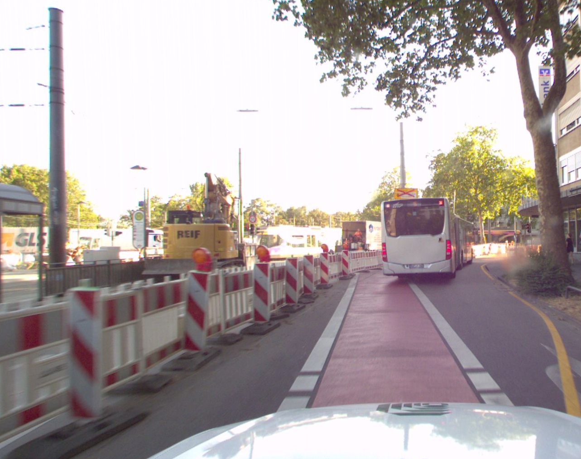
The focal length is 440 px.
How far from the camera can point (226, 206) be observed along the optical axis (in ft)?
74.1

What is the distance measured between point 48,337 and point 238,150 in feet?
98.1

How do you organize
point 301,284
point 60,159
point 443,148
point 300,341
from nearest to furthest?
point 300,341 < point 301,284 < point 60,159 < point 443,148

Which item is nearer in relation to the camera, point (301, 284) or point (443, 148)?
point (301, 284)

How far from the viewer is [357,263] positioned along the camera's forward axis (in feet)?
68.2

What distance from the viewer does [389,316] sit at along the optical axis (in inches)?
342

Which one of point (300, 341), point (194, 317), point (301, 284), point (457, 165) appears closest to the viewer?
point (194, 317)

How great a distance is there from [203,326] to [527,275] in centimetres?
845

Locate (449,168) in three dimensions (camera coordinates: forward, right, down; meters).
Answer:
(42.63, 16.37, -6.24)

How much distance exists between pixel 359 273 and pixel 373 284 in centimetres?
558

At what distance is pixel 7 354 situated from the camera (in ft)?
12.6

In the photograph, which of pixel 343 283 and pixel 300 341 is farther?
pixel 343 283

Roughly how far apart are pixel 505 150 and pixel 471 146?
6.22 m

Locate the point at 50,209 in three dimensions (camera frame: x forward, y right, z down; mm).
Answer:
(14746, -6436, -543)

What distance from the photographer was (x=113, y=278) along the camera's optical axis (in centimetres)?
1681

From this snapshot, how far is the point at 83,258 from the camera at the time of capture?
1628 centimetres

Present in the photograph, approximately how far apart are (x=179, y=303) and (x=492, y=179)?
4237 centimetres

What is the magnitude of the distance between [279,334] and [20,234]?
8.25 metres

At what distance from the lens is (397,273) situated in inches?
582

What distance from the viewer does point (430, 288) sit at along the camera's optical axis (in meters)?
13.6

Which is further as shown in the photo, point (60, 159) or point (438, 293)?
point (60, 159)

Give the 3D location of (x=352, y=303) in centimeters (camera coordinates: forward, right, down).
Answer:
(1074, 159, 181)

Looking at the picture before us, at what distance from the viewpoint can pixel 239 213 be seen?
3283 cm
